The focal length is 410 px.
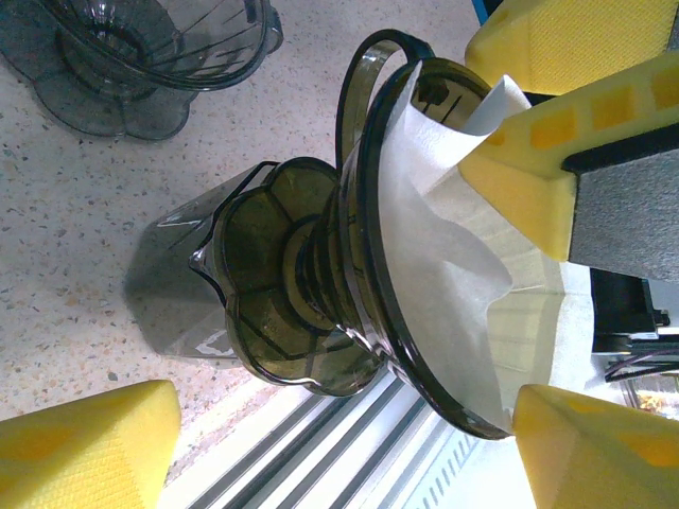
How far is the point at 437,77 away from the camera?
0.393 ft

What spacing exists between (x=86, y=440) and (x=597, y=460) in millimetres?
81

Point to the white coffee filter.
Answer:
[446, 265]

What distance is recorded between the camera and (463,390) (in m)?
0.091

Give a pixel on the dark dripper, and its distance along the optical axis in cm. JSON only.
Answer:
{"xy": [286, 276], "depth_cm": 15.5}

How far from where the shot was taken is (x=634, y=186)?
0.268 feet

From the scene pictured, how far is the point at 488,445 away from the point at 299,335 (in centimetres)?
33.4

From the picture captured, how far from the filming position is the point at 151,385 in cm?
8.5

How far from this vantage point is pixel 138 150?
22.6 centimetres

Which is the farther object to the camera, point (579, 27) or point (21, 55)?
point (21, 55)

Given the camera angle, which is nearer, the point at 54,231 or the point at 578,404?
the point at 578,404

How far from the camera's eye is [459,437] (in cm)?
37.1

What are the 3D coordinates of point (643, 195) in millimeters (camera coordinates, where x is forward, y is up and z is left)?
(83, 12, -62)

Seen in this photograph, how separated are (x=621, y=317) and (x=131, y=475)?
1.187 ft

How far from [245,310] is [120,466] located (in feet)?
0.240

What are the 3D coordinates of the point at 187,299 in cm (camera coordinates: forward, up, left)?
(15.8, -1.8, 5.8)

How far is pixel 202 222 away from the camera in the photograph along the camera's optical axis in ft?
0.507

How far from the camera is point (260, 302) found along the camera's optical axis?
0.146 m

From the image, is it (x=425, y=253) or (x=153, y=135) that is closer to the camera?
(x=425, y=253)
